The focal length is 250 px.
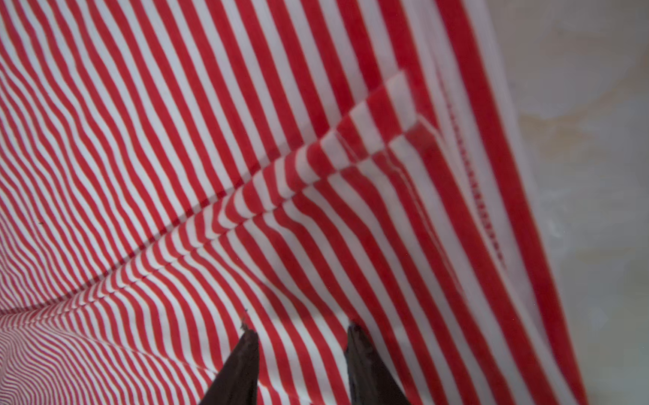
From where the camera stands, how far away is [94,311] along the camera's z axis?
5.46 inches

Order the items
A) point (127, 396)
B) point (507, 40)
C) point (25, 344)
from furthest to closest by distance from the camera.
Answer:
point (25, 344)
point (127, 396)
point (507, 40)

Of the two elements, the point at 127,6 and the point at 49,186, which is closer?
the point at 127,6

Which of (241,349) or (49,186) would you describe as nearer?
(241,349)

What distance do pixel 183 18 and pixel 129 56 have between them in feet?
0.095

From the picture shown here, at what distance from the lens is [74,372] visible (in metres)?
0.173

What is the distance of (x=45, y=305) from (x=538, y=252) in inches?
10.68

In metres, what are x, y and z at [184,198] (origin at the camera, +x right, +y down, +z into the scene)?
(-0.059, -0.001, 0.101)

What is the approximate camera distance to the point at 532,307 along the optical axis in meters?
0.079

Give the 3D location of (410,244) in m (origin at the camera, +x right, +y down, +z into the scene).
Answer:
(0.026, 0.012, 0.081)

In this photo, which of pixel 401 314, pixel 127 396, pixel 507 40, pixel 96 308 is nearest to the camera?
pixel 507 40

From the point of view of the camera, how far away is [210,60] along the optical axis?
0.269 feet

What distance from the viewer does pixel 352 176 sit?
79 millimetres

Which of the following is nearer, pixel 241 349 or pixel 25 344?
pixel 241 349

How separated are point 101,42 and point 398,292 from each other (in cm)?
14.1

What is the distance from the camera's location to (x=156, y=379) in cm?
14.5

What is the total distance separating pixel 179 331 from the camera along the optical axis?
12.2 cm

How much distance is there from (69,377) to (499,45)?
306mm

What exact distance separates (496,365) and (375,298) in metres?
0.040

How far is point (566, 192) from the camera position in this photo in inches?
2.77

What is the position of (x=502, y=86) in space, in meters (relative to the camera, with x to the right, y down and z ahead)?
(0.044, -0.027, 0.067)

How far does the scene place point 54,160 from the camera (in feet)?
0.378

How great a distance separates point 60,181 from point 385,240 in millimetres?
161
